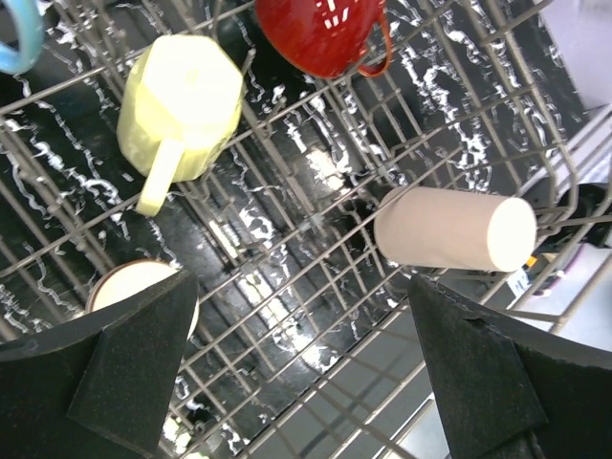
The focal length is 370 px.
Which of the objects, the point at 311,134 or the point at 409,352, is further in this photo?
the point at 409,352

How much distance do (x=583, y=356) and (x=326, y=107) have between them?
0.407m

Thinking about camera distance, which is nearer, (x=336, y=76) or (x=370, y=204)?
(x=336, y=76)

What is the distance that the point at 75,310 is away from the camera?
1.104ft

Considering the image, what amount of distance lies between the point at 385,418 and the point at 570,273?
0.377m

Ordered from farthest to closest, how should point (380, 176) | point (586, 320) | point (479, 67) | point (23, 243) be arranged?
1. point (586, 320)
2. point (479, 67)
3. point (380, 176)
4. point (23, 243)

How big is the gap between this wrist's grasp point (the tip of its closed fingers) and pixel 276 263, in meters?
0.260

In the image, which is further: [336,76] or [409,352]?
[409,352]

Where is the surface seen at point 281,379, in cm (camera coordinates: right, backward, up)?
(-2.8, -40.4, -15.9)

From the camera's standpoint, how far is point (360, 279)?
43.7cm

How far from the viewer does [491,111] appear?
20.91 inches

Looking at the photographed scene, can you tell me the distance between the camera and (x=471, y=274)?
19.62 inches

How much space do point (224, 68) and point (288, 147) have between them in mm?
176

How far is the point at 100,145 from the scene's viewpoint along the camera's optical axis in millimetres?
350

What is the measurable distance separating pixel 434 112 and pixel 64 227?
44.9 centimetres

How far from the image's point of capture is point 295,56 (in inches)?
13.40

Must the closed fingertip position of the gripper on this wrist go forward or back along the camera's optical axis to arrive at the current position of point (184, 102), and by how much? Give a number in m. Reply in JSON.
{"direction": "forward", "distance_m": 0.082}

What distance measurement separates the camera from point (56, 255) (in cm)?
33.3

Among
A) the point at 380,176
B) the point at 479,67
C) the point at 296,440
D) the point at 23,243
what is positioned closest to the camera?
the point at 23,243

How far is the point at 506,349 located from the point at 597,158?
2.316 feet

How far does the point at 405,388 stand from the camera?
17.99 inches

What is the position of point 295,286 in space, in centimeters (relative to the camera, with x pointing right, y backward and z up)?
(-1.3, -41.3, -5.9)

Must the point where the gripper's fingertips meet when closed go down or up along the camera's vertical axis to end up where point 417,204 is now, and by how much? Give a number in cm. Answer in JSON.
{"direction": "up", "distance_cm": 4.7}

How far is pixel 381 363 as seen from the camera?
0.445 meters

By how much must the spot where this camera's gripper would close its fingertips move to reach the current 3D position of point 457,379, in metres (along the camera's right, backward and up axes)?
(0.044, 0.046, -0.022)

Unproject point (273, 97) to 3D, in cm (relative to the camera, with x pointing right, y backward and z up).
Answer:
(-3.7, -41.4, 15.1)

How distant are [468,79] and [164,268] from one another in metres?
0.482
